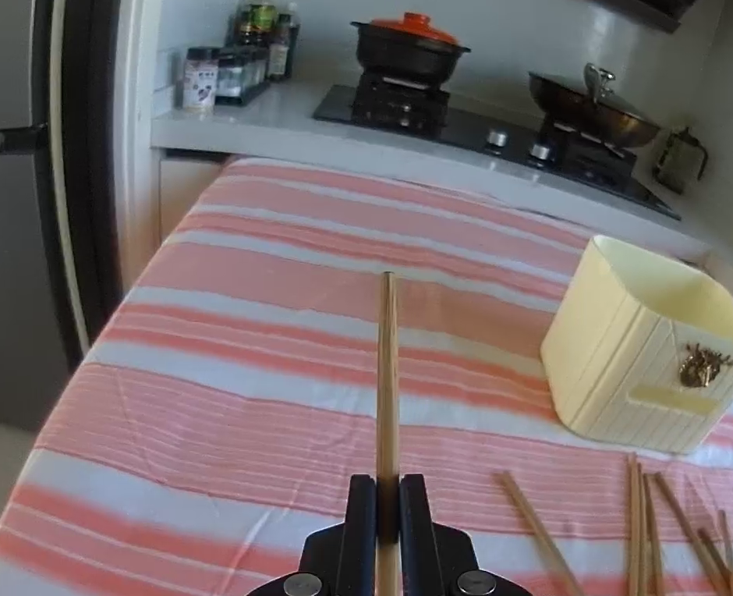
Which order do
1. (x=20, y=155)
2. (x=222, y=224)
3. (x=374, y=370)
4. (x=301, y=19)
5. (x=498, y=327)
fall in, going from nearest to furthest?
(x=374, y=370) < (x=498, y=327) < (x=222, y=224) < (x=20, y=155) < (x=301, y=19)

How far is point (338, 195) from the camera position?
643 millimetres

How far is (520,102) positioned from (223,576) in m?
1.291

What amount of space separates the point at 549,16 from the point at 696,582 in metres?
1.277

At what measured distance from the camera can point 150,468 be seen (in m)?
0.256

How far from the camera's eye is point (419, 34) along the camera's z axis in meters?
0.817

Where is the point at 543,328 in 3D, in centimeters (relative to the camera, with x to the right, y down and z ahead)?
(18.1, 2.8, 47.0)

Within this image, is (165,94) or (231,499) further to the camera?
(165,94)

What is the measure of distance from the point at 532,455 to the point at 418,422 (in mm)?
89

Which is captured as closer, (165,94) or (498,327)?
(498,327)

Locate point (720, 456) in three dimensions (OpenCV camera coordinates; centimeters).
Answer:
(34.3, 14.0, 35.4)

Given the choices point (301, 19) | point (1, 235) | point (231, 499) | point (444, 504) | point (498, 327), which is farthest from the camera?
point (301, 19)

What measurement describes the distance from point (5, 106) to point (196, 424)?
27.92 inches

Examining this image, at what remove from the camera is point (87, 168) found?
649mm

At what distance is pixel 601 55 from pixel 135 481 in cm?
139.3

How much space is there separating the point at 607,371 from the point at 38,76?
2.759 ft

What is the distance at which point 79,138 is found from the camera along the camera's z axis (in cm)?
62.1

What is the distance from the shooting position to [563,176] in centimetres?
81.9

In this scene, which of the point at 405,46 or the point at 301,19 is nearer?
the point at 405,46

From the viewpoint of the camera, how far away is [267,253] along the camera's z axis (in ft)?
1.574

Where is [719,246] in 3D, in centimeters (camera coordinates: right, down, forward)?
(71.7, -13.4, 79.5)

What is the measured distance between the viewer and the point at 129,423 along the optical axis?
280 mm

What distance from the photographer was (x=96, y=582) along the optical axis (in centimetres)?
18.8
